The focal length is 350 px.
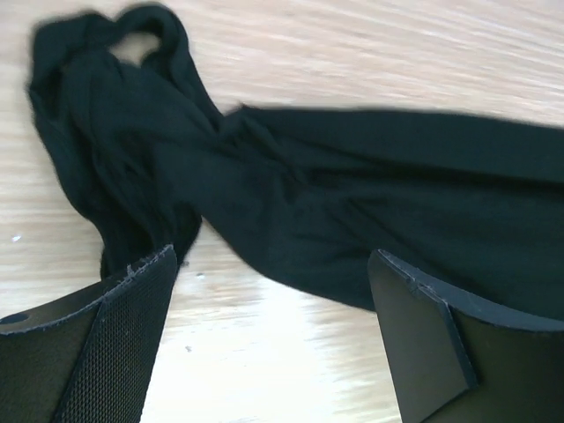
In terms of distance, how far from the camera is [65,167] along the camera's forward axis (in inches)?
9.36

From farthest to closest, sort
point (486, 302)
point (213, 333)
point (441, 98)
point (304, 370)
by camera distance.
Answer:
1. point (441, 98)
2. point (304, 370)
3. point (213, 333)
4. point (486, 302)

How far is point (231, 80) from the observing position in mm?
298

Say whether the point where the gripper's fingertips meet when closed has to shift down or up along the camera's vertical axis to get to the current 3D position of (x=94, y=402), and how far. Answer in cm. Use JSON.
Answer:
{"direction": "down", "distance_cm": 2.7}

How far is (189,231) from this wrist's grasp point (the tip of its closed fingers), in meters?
0.14

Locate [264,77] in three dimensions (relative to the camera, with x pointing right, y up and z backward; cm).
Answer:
(-1.6, 12.3, -31.0)

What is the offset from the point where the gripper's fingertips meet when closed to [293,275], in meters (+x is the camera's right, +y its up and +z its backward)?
(0.012, -0.034, -0.140)

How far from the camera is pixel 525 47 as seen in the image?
0.46m

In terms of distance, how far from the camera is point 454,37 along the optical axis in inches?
16.12

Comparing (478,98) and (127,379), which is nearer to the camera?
(127,379)

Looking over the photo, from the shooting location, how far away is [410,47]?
0.38 m

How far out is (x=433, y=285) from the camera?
101 mm

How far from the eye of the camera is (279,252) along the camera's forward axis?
11.31 inches

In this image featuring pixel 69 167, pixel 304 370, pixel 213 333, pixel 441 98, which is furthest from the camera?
pixel 441 98

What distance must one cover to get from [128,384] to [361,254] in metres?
0.25

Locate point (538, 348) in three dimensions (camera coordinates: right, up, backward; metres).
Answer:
(0.041, -0.022, -0.055)

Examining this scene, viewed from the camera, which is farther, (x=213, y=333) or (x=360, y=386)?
(x=360, y=386)

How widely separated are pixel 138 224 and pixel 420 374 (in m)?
0.21

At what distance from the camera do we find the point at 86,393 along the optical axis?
0.257 ft

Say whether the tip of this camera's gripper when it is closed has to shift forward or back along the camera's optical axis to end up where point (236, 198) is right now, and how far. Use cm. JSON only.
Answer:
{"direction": "forward", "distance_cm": 13.2}

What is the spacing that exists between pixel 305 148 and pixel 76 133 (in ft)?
0.60

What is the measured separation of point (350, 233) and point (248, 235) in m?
0.10

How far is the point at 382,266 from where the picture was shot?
131 millimetres

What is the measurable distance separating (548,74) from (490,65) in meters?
0.11

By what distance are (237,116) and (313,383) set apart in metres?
0.23

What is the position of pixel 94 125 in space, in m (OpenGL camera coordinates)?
(-0.135, 0.063, -0.247)

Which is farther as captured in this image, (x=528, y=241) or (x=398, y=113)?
(x=528, y=241)
